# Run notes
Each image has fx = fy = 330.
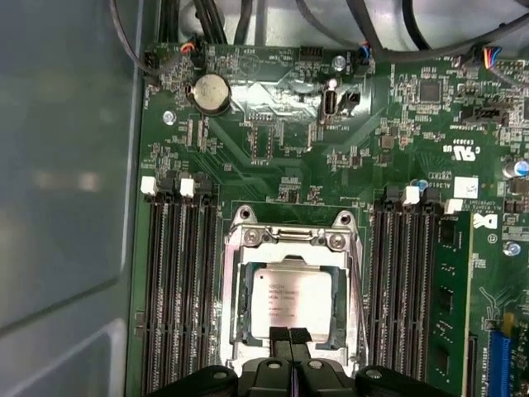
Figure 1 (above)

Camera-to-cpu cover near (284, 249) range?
17.7 centimeters
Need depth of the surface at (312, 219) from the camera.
18.3 centimeters
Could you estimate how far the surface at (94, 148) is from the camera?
14.6 centimeters
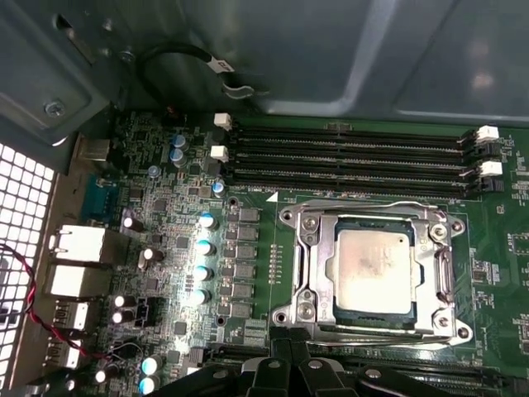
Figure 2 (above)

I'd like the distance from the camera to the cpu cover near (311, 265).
17.5 centimeters
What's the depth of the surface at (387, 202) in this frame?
18.5 centimeters
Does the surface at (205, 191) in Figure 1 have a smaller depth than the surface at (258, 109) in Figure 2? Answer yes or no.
yes
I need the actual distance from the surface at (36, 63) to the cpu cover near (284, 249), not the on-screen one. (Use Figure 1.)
13.2 centimeters
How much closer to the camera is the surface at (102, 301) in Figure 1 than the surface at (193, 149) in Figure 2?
4.2 centimeters
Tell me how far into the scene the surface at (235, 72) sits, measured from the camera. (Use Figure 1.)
18.6 centimeters
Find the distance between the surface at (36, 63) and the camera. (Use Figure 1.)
10.9 centimeters
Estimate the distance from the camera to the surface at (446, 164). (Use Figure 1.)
18.2 centimeters
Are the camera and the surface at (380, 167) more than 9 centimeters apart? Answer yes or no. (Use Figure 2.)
yes
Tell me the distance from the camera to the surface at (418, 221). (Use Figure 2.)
17.7 centimeters
